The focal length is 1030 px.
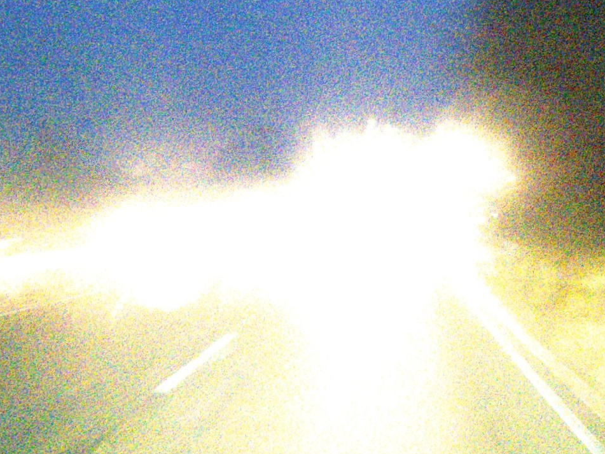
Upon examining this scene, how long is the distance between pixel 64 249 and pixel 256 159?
93.1 feet

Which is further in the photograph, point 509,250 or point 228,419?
point 509,250

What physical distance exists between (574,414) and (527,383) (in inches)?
63.4

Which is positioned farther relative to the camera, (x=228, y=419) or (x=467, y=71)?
(x=467, y=71)

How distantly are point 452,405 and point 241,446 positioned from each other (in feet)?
7.15

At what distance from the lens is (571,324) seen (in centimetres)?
1174

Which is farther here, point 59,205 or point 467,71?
point 467,71

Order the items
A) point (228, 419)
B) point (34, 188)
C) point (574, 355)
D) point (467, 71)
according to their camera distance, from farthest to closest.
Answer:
point (467, 71), point (34, 188), point (574, 355), point (228, 419)

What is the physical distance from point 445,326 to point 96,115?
1348 cm

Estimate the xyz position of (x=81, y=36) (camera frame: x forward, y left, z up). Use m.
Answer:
(25.00, 5.21, 4.31)

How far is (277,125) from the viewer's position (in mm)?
53020

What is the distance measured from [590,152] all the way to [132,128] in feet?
37.1

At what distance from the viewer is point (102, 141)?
25252mm

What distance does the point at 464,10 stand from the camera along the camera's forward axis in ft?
140

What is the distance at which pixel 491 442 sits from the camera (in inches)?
274

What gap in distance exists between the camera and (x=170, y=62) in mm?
25379

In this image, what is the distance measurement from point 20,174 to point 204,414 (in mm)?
18160

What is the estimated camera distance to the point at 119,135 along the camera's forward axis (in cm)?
2531

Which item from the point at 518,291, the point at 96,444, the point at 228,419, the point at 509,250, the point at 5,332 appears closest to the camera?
the point at 96,444

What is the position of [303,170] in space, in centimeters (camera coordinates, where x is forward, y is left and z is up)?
(5315, -8, 278)

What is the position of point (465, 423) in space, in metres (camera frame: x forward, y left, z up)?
(7.56, -1.21, -1.39)

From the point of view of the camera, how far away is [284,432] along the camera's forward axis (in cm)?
732

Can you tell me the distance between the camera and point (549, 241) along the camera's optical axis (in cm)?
2290
